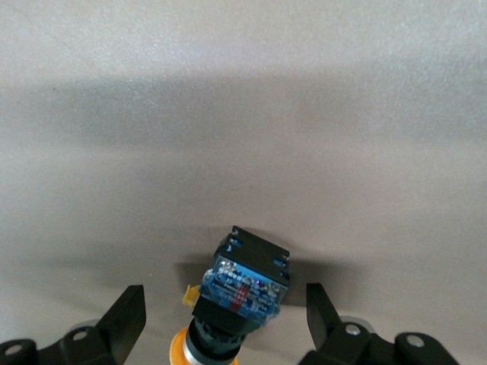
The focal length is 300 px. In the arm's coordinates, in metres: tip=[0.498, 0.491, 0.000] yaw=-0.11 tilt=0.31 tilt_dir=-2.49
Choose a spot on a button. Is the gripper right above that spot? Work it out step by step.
Button: at (240, 292)
Spot straight below the gripper: (225, 290)
Offset right in the picture ~ 0.016 m
Offset up in the picture ~ 0.023 m
Picture right, in the arm's axes = (cos(yaw), sin(yaw)) = (cos(-0.11), sin(-0.11)) = (0.994, -0.110)
Picture up, in the arm's axes = (-sin(yaw), cos(yaw)) = (0.110, 0.994)
Move = offset right * picture right + offset up * picture up = 0.016 * (0.994, -0.110) + 0.023 * (0.110, 0.994) = (0.018, 0.021) m
New position = tip + move = (0.498, 0.491) + (0.018, 0.021) = (0.516, 0.512) m
Distance to move = sqrt(0.018**2 + 0.021**2) = 0.028 m
Lined up (within 0.02 m)? 0.028 >= 0.02, so no
